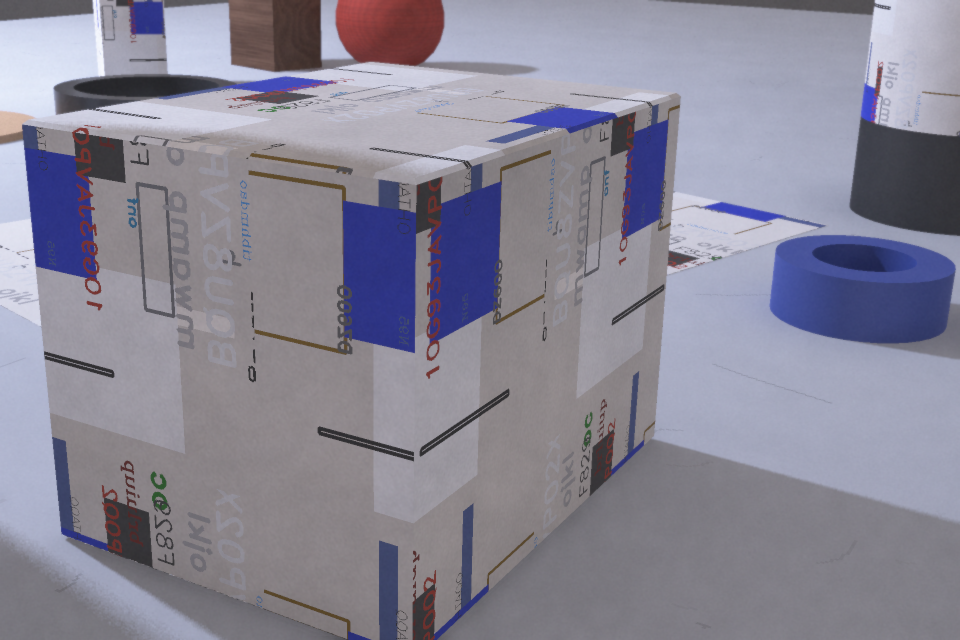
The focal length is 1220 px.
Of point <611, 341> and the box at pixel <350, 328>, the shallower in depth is the box at pixel <350, 328>.
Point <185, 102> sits 23.9 cm from the camera.
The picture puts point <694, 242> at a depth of 46.9 cm.
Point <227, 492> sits 21.6 cm from the camera.
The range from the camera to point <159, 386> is 21.7 cm.
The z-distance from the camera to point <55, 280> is 22.3 cm.
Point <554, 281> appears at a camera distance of 22.8 cm.
